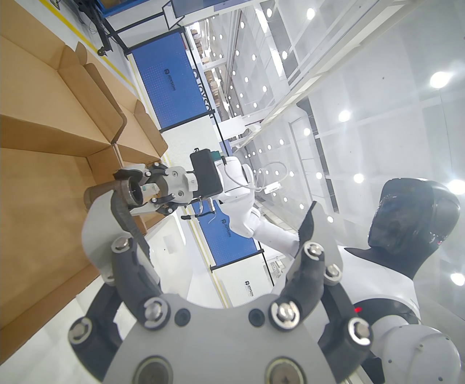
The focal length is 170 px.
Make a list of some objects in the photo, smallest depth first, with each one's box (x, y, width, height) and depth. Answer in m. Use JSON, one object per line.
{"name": "blue partition panel", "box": [193, 201, 64, 65], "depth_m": 3.678}
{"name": "blue partition panel", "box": [132, 33, 75, 96], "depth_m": 3.872}

